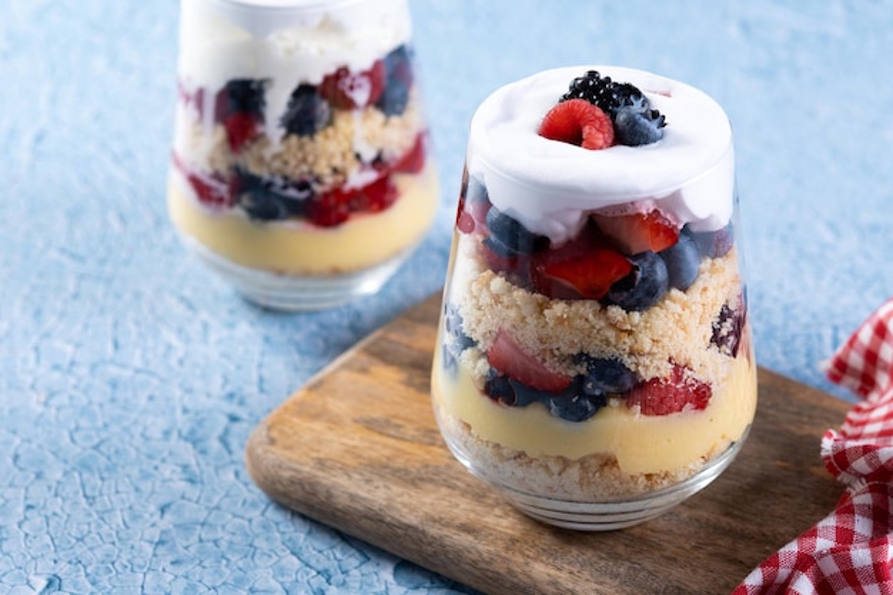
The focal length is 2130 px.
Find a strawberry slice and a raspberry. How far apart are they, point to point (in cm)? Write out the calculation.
Strawberry slice: pixel (579, 267), depth: about 54.5 cm
Raspberry: pixel (669, 394), depth: about 56.5 cm
Offset across the image: about 4.2 cm
Depth offset = 56.5 - 54.5 = 2.0 cm
Distance = sqrt(offset across the image^2 + depth offset^2) = sqrt(4.2^2 + 2.0^2) = 4.7 cm
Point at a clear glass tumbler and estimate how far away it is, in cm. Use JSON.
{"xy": [594, 298], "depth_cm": 54.8}
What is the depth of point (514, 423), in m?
0.573
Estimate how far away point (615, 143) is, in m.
0.558
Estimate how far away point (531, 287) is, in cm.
55.4
